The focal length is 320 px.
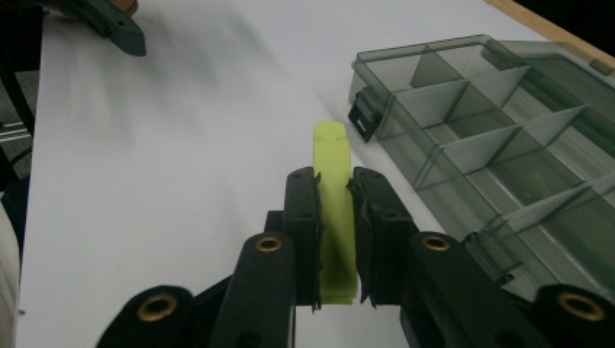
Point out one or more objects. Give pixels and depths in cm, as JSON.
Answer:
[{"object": "compartment box", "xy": [501, 137], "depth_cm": 19.5}]

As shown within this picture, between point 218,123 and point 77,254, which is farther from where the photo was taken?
point 218,123

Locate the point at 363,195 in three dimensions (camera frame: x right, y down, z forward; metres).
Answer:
(0.017, 0.006, 0.091)

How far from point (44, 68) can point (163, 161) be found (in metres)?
0.146

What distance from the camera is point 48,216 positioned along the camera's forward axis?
0.566 feet

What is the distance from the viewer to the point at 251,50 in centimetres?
29.4

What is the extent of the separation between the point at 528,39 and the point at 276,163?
34.4 cm

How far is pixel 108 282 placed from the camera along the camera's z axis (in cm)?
15.4

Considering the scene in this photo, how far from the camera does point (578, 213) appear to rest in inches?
6.90

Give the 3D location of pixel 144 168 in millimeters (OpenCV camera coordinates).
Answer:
(-103, -4, 199)

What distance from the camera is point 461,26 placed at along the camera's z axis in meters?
0.363

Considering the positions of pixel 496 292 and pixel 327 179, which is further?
pixel 327 179

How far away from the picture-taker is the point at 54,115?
0.722 feet

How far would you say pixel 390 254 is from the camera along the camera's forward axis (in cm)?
7.7

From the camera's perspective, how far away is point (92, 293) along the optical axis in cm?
15.0

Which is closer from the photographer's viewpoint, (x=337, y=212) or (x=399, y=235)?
(x=399, y=235)

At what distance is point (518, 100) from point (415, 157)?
13.0cm
